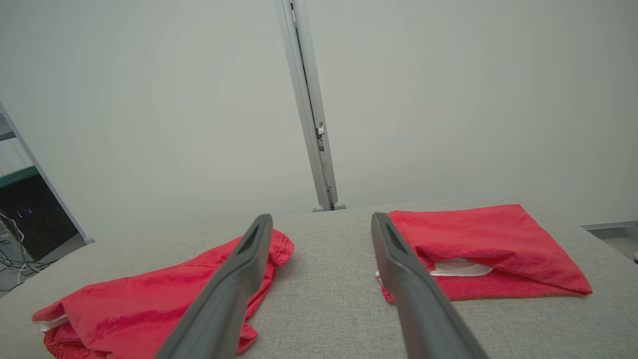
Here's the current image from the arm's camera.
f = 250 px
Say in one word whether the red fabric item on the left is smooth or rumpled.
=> Rumpled
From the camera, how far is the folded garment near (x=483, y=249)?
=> approximately 25.1 cm
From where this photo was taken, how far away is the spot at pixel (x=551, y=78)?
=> approximately 58.1 cm
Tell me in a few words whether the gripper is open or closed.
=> The gripper is open.
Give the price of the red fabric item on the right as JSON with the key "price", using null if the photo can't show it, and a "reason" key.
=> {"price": null, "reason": "The price can't be told from the photo."}
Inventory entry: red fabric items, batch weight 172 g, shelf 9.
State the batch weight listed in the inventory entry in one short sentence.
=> The listed batch weight is 172 g.
